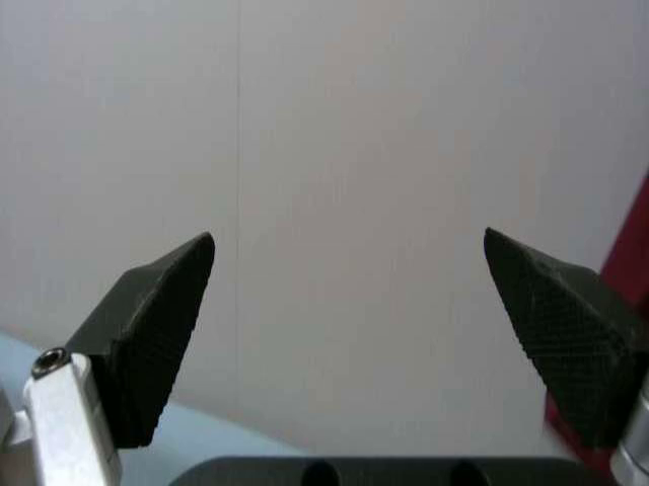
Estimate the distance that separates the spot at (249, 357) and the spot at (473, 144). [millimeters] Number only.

521

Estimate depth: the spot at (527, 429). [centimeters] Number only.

50.7

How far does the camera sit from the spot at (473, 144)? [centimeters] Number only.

49.6

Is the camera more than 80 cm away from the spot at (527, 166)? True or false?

false

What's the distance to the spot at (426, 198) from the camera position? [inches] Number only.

20.9

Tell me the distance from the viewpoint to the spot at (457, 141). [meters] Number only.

0.504

